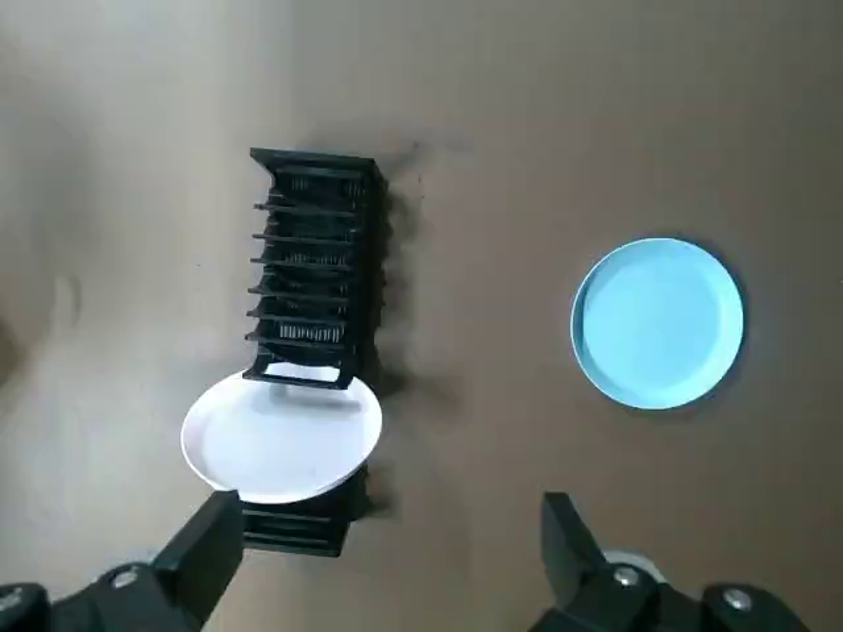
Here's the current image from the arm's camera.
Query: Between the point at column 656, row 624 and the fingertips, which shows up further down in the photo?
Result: the point at column 656, row 624
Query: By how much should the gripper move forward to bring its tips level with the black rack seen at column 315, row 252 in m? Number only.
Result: 0.387
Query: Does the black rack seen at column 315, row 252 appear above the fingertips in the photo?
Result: yes
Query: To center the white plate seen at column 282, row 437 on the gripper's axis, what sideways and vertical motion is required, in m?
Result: 0.130 left, then 0.101 down
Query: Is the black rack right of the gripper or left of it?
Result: left
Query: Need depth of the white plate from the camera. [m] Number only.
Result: 0.497
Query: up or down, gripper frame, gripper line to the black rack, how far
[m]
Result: 0.079 up
